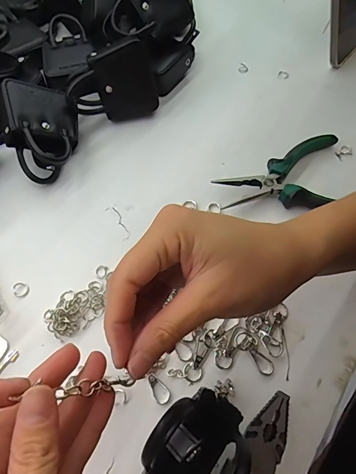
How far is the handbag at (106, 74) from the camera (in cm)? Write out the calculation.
Opposite edges: (65, 93), (158, 93)
Actual size ≈ 10.3 cm
Size in pixels = 158 − 65 = 93 px
Focal length ≈ 360 px
Depth = focal length × actual size ÷ size in pixels = 360 × 10.3 ÷ 93 = 39.9 cm
